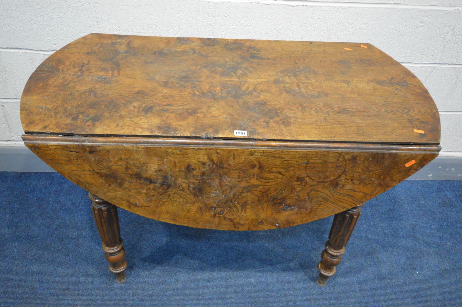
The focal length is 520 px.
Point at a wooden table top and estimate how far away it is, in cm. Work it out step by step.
Position in the image: (227, 92)
Endpoints: (27, 85), (431, 98)
Span in pixels = √((431 - 27)² + (98 - 85)²) = 404 px
Actual span ≈ 119.0 cm
Distance from the camera = focal length × actual span / span in pixels = 520 × 119.0 / 404 = 153.2 cm
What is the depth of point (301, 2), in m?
1.85
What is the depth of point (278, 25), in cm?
190.5
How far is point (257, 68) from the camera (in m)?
1.64
